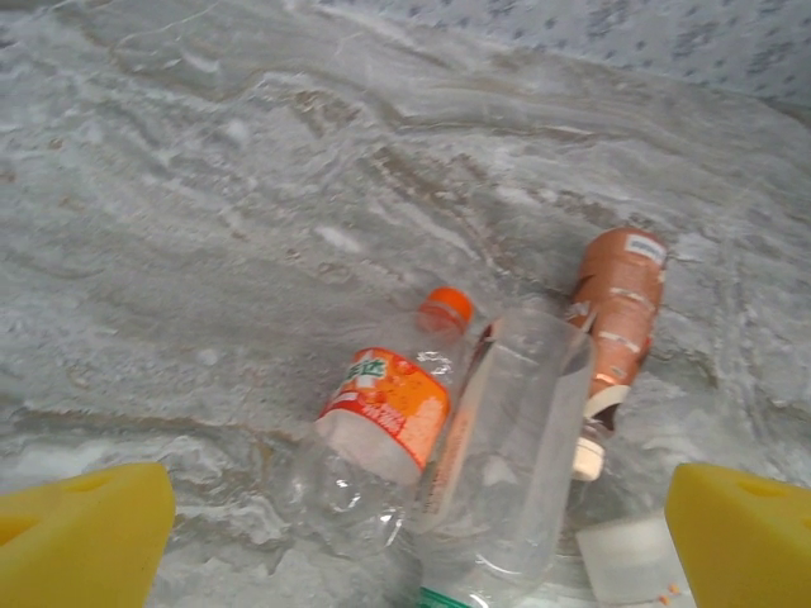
**Question:** Tell me whether the copper-brown bottle at (617,303) is left or right of the orange-labelled bottle at (388,408) in the image.
**Answer:** right

**Question:** To reach the copper-brown bottle at (617,303) in this image, which way should the orange-labelled bottle at (388,408) go vertically?
**Answer:** up

